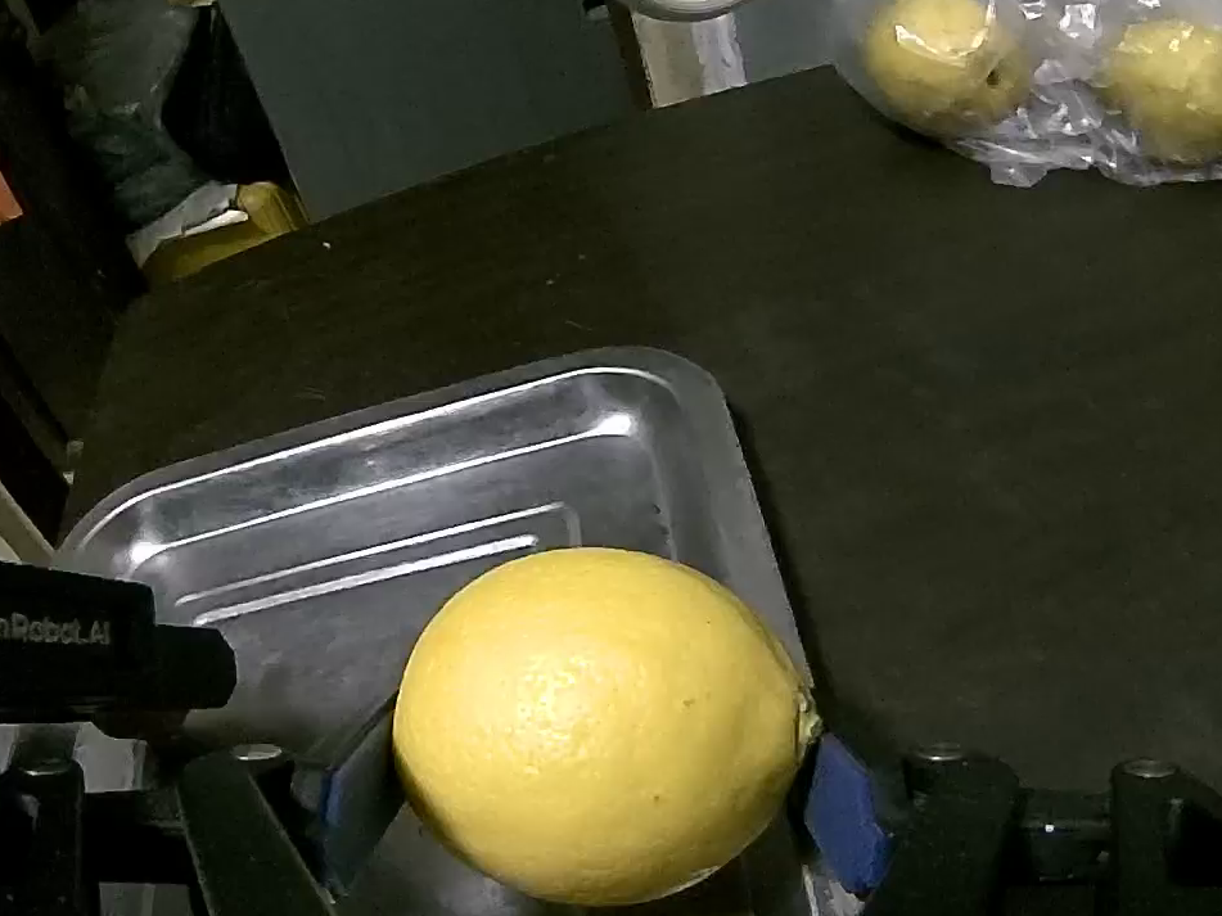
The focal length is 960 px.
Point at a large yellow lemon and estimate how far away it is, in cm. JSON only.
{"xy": [602, 725], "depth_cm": 11.2}
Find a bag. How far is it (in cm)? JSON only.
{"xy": [1064, 70], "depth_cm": 29.7}
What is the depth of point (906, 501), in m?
0.224
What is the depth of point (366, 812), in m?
0.110
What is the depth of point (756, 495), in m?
0.238
